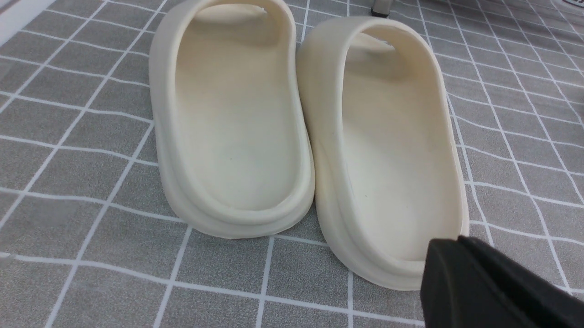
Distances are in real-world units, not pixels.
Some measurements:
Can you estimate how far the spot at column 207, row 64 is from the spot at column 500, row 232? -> approx 242 mm
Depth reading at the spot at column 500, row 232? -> Looks like 280 mm.
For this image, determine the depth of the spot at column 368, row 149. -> I'd estimate 287 mm.
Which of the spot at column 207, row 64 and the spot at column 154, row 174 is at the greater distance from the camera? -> The spot at column 207, row 64, it's more distant.
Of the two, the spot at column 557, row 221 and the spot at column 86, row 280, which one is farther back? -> I think the spot at column 557, row 221.
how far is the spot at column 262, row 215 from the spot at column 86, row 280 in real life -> It comes to 91 mm.
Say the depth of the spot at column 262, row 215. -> 217 mm, roughly.
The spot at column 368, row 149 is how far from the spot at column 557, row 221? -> About 147 mm apart.
